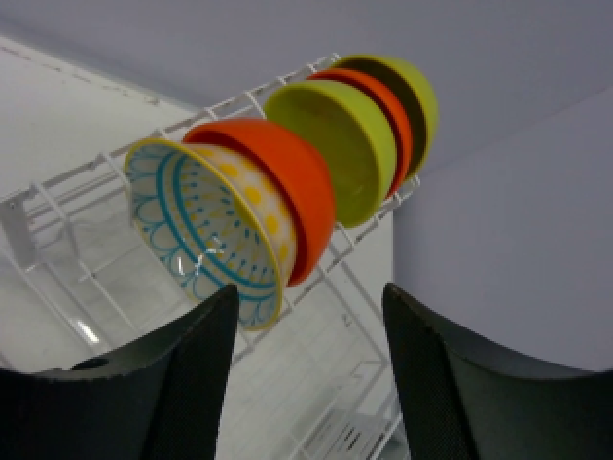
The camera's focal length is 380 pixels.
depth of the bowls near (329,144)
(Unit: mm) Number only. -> 281
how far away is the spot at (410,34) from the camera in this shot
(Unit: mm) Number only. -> 440
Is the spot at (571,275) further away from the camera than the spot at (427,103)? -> Yes
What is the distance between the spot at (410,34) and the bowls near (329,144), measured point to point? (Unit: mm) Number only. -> 253
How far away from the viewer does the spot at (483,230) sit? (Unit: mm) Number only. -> 609
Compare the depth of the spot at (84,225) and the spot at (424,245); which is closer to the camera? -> spot at (84,225)
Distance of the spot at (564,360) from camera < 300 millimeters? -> No
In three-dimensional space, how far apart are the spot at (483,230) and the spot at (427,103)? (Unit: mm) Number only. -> 389
